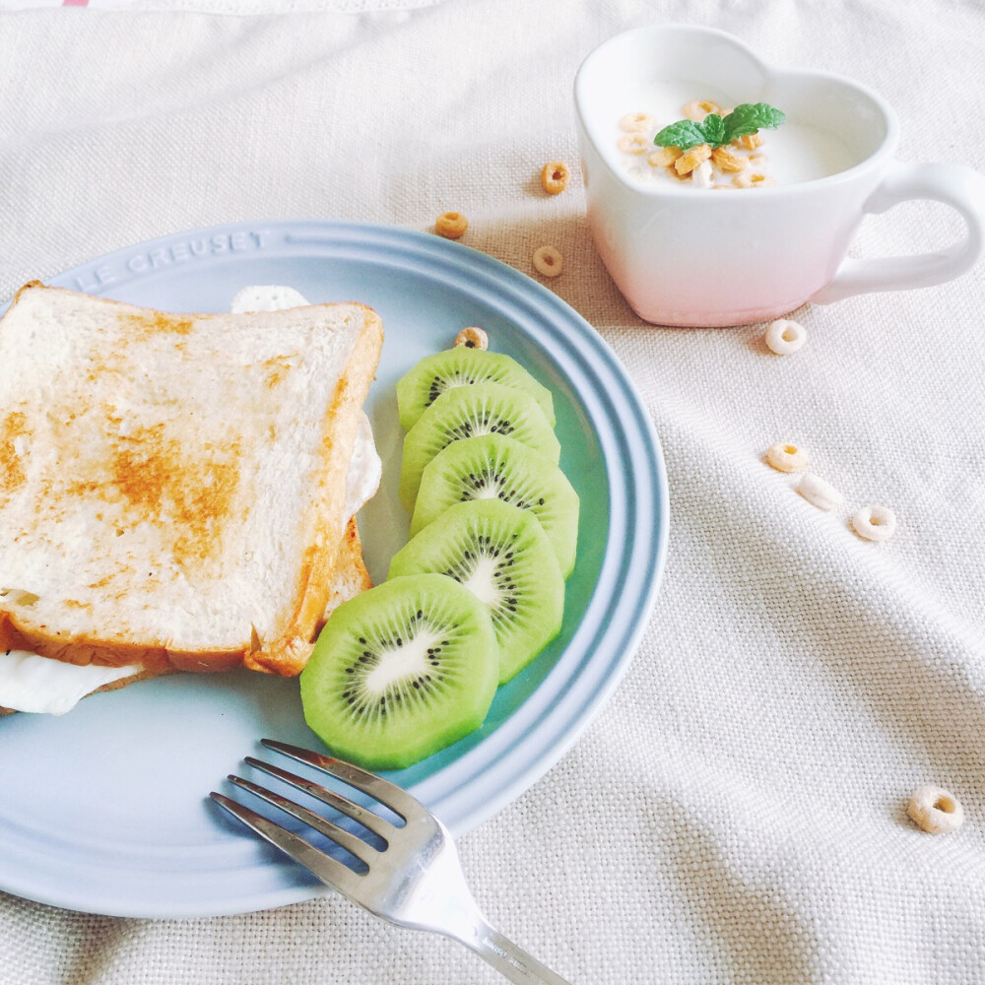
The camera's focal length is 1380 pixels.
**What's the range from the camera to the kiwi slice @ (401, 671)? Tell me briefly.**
The kiwi slice @ (401, 671) sits about 0.323 meters away.

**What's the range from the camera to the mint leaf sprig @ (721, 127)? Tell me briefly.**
The mint leaf sprig @ (721, 127) sits about 0.389 meters away.

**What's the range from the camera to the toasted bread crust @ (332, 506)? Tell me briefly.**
The toasted bread crust @ (332, 506) sits about 0.347 meters away.

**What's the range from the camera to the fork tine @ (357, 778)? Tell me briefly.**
The fork tine @ (357, 778) sits about 0.312 meters away.

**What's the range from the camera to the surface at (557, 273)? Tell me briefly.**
The surface at (557, 273) sits about 0.425 meters away.

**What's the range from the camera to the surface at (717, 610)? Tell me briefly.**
The surface at (717, 610) sits about 0.359 meters away.

